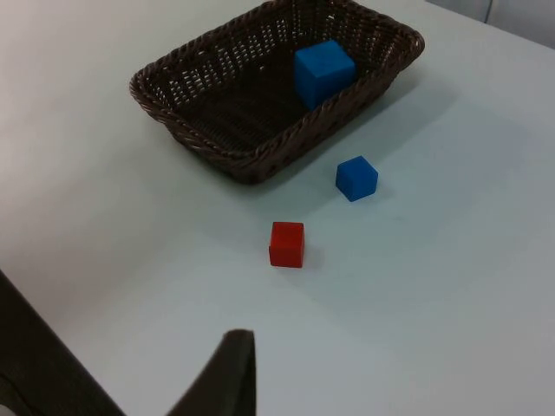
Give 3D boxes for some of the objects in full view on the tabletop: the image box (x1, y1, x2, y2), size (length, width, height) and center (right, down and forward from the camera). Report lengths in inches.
red cube: [269, 222, 304, 268]; [1.3, 1.1, 1.1]; [0.4, 1.4, 18.5] in

